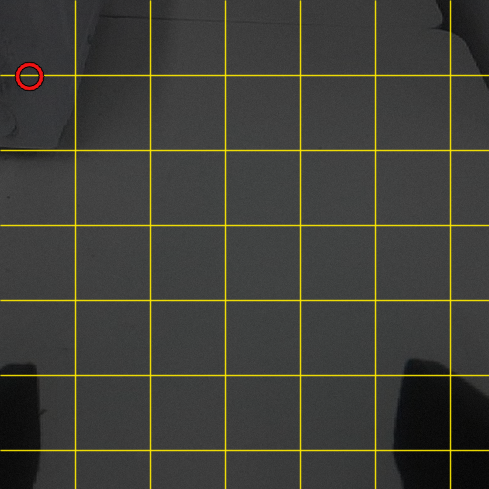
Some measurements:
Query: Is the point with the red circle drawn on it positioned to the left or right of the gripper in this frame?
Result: left
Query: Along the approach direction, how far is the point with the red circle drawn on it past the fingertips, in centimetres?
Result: about 38.4cm
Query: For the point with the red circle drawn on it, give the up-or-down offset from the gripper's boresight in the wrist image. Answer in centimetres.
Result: 1.9cm up
